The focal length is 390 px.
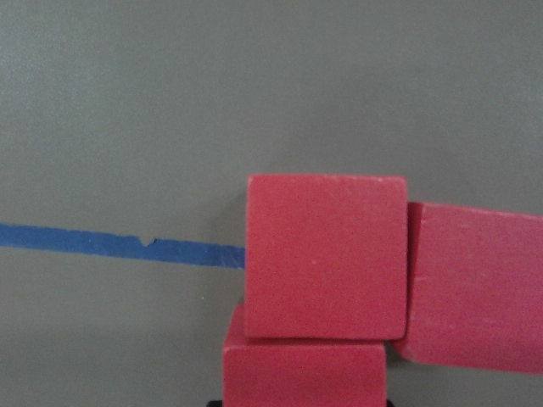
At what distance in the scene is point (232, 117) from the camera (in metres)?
0.172

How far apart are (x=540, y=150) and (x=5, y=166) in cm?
23.5

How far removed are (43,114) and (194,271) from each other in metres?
0.095

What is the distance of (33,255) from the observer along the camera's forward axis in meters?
0.170

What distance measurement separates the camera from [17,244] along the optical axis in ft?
0.556

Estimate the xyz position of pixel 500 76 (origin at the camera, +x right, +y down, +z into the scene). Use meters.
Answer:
(0.101, -0.057, 0.174)

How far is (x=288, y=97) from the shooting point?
17.3 centimetres

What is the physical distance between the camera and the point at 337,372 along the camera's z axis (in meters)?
0.124

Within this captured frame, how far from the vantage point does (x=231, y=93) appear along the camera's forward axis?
17.2 cm

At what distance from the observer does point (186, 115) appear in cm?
17.2

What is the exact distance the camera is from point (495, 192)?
6.83 inches

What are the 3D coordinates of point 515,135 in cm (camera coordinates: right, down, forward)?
(10.8, -3.1, 17.4)

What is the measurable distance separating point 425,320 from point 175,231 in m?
0.105

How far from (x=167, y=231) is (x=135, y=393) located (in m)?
0.072

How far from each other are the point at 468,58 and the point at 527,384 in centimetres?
14.7

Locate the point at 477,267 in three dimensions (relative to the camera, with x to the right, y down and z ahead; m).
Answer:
(0.066, 0.020, 0.127)

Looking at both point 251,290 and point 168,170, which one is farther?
point 168,170

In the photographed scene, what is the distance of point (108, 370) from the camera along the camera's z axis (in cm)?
17.0

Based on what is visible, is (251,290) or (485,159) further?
(485,159)

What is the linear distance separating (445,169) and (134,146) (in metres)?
0.136

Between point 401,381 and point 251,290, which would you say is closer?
point 251,290
